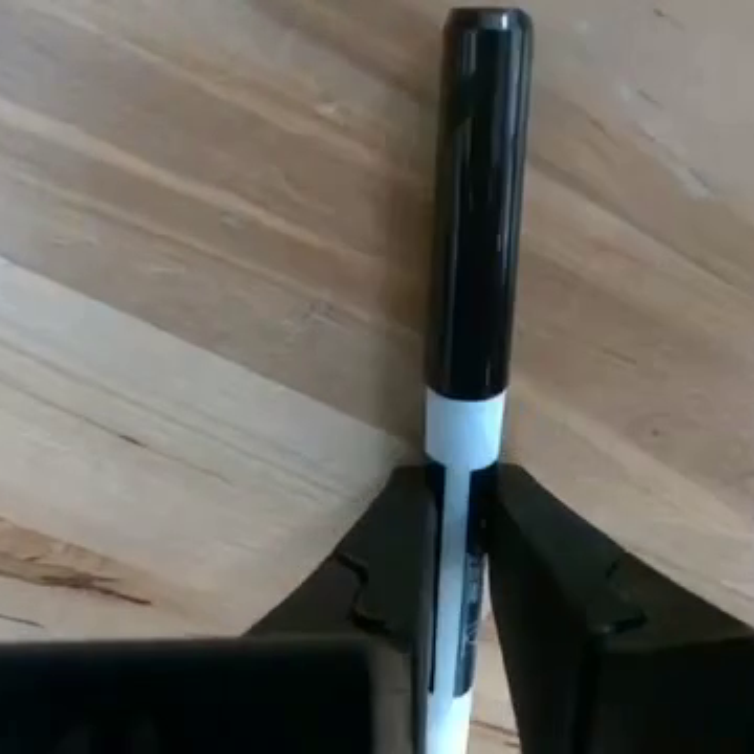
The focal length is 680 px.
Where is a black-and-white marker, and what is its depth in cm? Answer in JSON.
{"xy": [491, 34], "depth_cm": 7.4}
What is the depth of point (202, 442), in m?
0.102
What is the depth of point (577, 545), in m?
0.076
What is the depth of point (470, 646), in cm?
11.0
